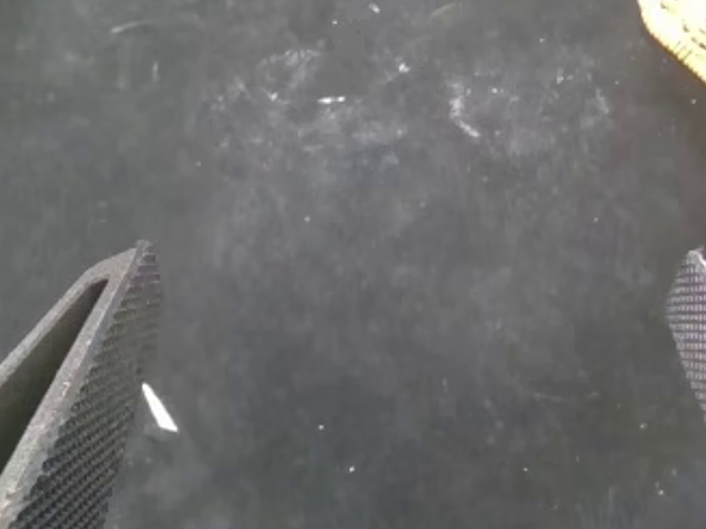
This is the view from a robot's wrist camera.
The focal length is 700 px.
The point at (x=363, y=42) lies at roughly 33 centimeters from the camera.
Going straight from the point at (x=553, y=512) to the point at (x=620, y=445) covers 4 centimeters.
The z-distance from the camera to the point at (x=577, y=206) is 29 centimeters.
From the look of it, the point at (x=553, y=512) is 24 centimeters from the camera.
